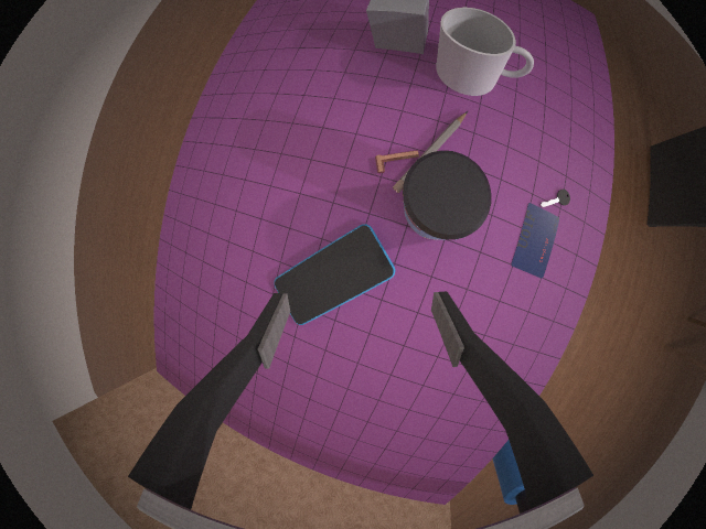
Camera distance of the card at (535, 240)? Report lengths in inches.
roughly 10.3 in
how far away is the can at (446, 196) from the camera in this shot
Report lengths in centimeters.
roughly 18.2 cm
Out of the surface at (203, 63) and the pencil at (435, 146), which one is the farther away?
the surface at (203, 63)
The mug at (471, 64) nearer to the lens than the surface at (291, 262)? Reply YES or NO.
YES
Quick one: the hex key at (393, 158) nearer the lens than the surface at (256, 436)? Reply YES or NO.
YES
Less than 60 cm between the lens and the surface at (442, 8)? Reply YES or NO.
YES
